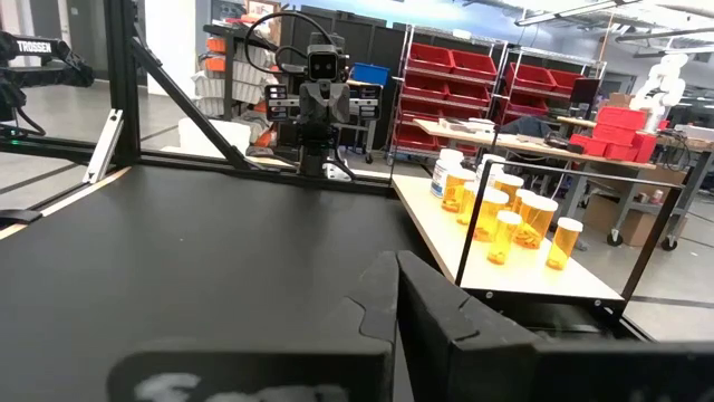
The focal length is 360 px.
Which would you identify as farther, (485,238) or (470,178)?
(470,178)

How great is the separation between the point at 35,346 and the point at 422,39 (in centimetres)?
459.0

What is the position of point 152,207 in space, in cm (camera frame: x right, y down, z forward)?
(-30.9, 0.7, 53.9)

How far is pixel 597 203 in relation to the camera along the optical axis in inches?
133.42

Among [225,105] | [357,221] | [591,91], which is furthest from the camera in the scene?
[591,91]

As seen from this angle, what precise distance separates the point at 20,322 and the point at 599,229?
155.90 inches

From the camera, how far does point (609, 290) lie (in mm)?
411

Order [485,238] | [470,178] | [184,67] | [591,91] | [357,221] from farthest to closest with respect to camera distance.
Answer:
[184,67], [591,91], [357,221], [470,178], [485,238]

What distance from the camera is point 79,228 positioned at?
45.0 cm

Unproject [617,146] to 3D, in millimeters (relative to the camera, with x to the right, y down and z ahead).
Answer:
(1877, -403, 2588)

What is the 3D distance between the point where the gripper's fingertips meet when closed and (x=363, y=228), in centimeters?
47.6

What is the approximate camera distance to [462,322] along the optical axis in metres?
0.063

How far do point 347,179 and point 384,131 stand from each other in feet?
12.538

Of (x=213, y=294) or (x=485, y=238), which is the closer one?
(x=213, y=294)

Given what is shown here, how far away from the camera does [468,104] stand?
4270 mm

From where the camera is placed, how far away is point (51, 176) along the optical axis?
0.634m

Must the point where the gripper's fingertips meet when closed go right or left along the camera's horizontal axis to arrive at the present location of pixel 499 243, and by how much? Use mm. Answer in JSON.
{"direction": "right", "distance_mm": 162}

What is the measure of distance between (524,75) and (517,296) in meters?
4.829

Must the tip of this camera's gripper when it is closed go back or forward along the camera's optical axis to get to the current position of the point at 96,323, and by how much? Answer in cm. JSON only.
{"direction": "forward", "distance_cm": 20.2}

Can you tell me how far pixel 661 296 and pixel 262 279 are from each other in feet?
9.532

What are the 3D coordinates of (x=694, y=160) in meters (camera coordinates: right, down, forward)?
(2.836, -0.356, 3.014)

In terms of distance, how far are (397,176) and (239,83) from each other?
2.222 m

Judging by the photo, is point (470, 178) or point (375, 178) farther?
point (375, 178)

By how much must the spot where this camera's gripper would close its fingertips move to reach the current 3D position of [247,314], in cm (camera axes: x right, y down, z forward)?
(-11.9, 9.1, 24.3)

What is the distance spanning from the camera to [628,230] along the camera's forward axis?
3149 mm

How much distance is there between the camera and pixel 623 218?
3.083 meters

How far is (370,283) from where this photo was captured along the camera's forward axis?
0.081 meters
